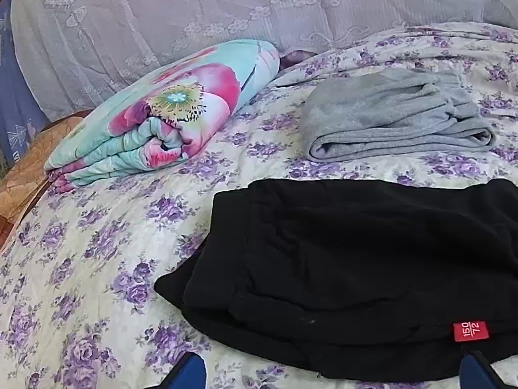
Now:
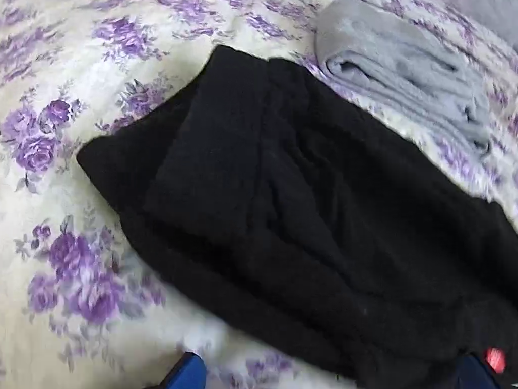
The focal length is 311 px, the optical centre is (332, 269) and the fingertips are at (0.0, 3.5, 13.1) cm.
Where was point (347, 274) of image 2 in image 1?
[301, 303]
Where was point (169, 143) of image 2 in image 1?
[198, 266]
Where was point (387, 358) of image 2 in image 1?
[334, 351]
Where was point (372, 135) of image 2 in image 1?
[336, 198]
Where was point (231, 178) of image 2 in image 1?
[226, 273]
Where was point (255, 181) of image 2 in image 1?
[237, 269]
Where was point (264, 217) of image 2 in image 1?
[244, 287]
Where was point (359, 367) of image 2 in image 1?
[312, 361]
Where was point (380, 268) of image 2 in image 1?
[335, 290]
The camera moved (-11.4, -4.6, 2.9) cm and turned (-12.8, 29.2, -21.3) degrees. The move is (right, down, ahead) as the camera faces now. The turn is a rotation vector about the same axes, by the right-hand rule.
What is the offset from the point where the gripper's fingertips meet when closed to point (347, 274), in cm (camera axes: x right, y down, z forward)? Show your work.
In image 1: (301, 303)
Lens distortion: small
With the camera's turn undone = (301, 303) rotated by (12.8, -29.2, 21.3) degrees = (119, 182)
Parallax in x = 119 - 347 = -228 px
Pixels from centre = 119 - 332 = -213 px
Depth = (focal length * move right - pixels from centre * move ahead) / parallax = (311 * (-11.4) - (-213) * 2.9) / (-228) = (-3545.4 - (-617.7)) / (-228) = -2927.7 / (-228) = 12.8 cm
Right of the camera = (x - centre x) * depth / focal length = (347 - 332) * 12.8 / 311 = 0.6 cm
Down from the camera = (y - centre y) * depth / focal length = (274 - 269) * 12.8 / 311 = 0.2 cm
Offset = (right, down, depth) - fingertips = (0.6, 0.2, 12.8) - (0.0, 3.5, 13.1) = (0.6, -3.3, -0.3) cm
Is that point where the fingertips would close? no
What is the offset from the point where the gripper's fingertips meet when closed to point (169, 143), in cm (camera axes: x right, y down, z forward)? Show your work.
In image 1: (198, 266)
Lens distortion: large, but it mostly cancels out here
With the camera's turn undone = (198, 266) rotated by (12.8, -29.2, 21.3) degrees = (-52, 55)
Parallax in x = -52 - 169 = -221 px
Pixels from centre = -52 - 332 = -384 px
Depth = (focal length * move right - pixels from centre * move ahead) / parallax = (311 * (-11.4) - (-384) * 2.9) / (-221) = (-3545.4 - (-1113.6)) / (-221) = -2431.8 / (-221) = 11.0 cm
Right of the camera ≈ -6.9 cm
Down from the camera ≈ -5.3 cm
Offset = (right, down, depth) - fingertips = (-6.9, -5.3, 11.0) - (0.0, 3.5, 13.1) = (-6.9, -8.8, -2.1) cm
Is that point where the fingertips would close? no
